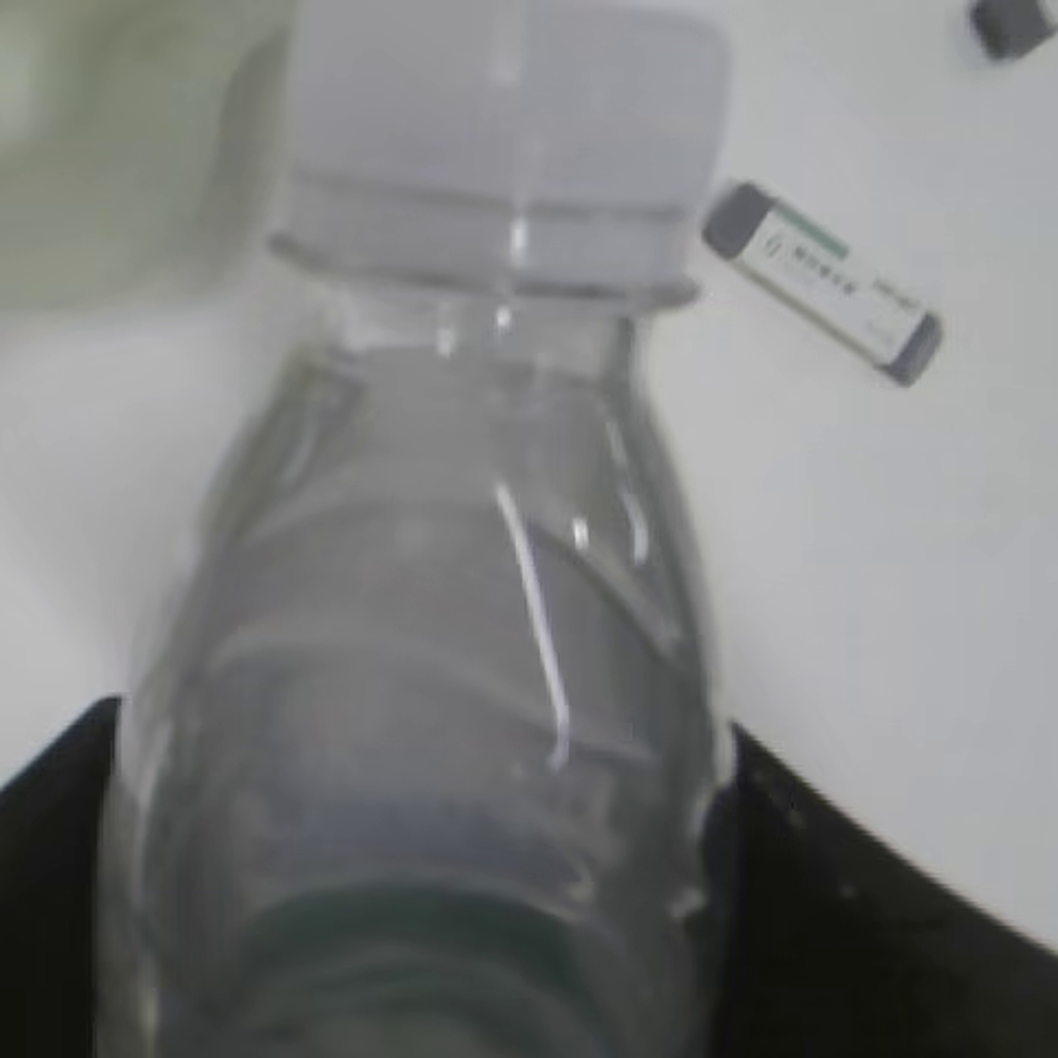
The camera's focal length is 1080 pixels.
Operator: Camera distance of the eraser seen at column 807, row 265? In cm, please.
Robot: roughly 24.8 centimetres
Operator: How long do you think the eraser seen at column 807, row 265 is? In cm, please.
Robot: roughly 6.4 centimetres
